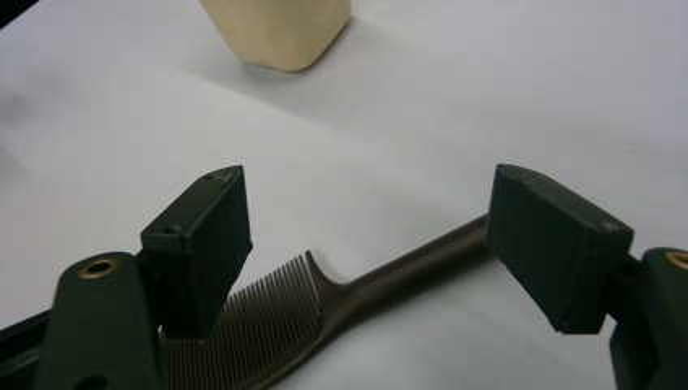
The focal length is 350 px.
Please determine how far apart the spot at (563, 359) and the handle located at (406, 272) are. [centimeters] I get 6.8 cm.
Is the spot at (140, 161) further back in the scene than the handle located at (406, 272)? yes
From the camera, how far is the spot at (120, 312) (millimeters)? It's roughly 58 mm from the lens.
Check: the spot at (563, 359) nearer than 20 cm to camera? yes
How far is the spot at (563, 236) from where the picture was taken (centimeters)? Roughly 7.5 cm from the viewpoint.
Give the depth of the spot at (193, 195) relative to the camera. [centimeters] Looks like 8.5 cm.
